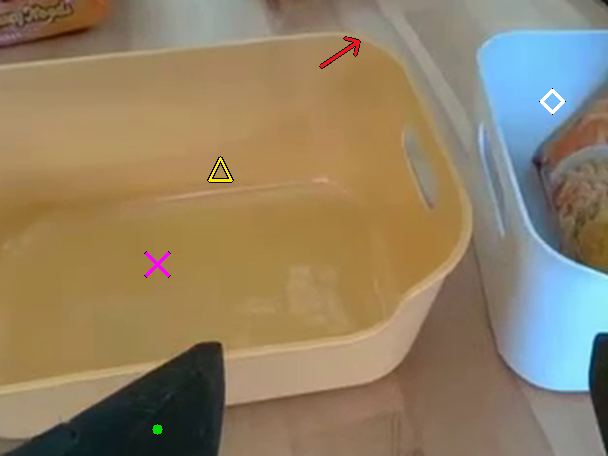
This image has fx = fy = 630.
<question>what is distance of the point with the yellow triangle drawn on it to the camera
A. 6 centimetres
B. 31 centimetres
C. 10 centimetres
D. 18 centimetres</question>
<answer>B.</answer>
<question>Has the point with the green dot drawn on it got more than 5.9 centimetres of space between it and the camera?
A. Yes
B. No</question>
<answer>A.</answer>
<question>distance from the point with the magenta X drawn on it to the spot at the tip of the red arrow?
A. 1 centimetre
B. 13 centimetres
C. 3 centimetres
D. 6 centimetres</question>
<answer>B.</answer>
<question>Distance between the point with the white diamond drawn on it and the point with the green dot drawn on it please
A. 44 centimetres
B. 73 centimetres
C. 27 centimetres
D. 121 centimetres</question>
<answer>C.</answer>
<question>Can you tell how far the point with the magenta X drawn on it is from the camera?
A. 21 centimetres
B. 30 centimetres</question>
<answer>B.</answer>
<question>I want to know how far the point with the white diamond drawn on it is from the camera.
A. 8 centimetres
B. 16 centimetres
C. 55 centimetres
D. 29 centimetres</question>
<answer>D.</answer>
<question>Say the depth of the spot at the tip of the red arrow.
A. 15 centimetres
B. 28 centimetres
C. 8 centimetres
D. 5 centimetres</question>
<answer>B.</answer>
